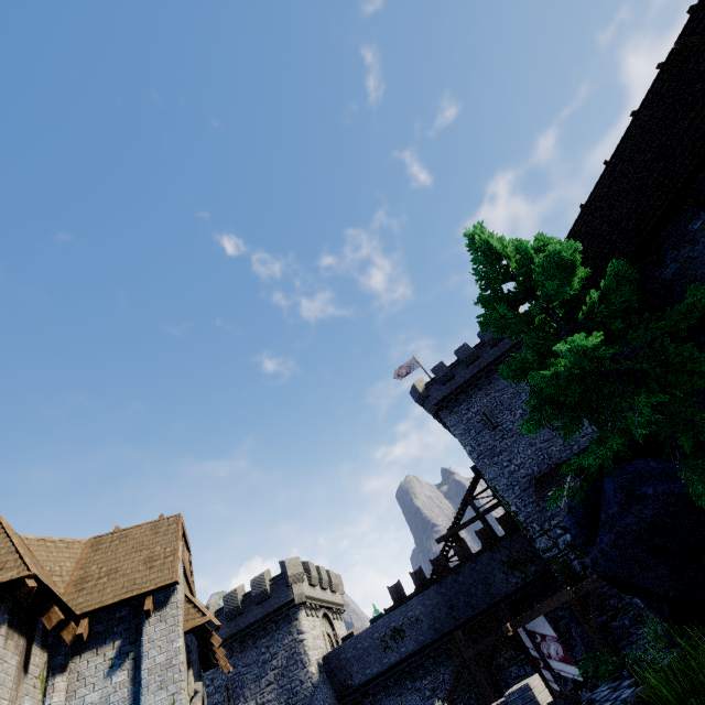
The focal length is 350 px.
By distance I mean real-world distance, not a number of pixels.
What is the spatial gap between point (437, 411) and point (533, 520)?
33.3 feet

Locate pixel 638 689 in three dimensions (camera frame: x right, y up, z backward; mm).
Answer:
(3833, -4512, -4727)

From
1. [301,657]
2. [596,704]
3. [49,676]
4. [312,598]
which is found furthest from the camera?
[312,598]

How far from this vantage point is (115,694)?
889cm

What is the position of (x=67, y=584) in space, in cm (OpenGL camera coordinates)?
(-856, -697, -1060)

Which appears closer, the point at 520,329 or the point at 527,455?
the point at 520,329

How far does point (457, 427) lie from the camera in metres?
28.2

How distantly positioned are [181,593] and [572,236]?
16994 millimetres

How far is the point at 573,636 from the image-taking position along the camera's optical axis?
2117 centimetres

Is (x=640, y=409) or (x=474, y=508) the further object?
(x=474, y=508)

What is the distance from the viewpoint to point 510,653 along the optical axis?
72.3 ft

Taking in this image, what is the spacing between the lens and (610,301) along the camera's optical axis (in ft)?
24.8

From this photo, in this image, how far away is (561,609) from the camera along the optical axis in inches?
867

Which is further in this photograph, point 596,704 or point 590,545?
point 590,545

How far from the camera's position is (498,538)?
84.7 ft

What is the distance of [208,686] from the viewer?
1024 inches

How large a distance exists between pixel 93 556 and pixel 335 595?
2871cm

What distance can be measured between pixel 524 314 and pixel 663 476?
4092 millimetres

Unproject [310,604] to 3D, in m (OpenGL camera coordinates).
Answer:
(-3.44, -20.44, -28.62)

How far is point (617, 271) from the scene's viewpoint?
7406 mm

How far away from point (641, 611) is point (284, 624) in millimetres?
23117

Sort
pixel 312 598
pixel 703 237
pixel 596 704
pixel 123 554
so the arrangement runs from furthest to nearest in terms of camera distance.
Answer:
1. pixel 312 598
2. pixel 123 554
3. pixel 703 237
4. pixel 596 704

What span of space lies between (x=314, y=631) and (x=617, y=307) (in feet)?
103
